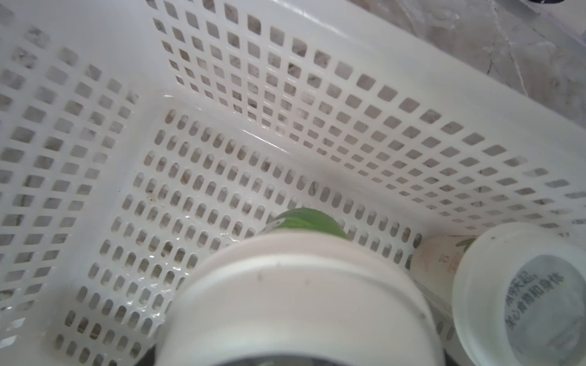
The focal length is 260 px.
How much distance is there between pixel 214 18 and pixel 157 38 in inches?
1.94

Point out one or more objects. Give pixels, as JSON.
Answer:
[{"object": "yogurt cup", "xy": [292, 302]}]

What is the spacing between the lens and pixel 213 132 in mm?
191

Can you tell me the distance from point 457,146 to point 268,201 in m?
0.119

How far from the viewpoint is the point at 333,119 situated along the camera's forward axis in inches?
5.67

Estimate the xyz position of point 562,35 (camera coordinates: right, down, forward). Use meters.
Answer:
(0.240, -0.122, 0.227)

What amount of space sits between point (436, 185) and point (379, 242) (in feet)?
0.196

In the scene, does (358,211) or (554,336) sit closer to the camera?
(554,336)

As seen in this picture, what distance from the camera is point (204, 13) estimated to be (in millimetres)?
118

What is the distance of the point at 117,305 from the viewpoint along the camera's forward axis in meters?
0.180

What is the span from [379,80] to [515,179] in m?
0.081

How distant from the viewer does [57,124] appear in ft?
0.444

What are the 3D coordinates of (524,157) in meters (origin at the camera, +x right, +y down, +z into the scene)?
(0.098, -0.010, 0.109)

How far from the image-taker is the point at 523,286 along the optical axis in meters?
0.131

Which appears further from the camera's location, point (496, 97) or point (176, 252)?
point (176, 252)

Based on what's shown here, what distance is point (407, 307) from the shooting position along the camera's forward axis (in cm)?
5.8

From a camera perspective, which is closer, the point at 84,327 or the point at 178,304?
the point at 178,304

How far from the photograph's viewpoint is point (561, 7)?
22.7 cm
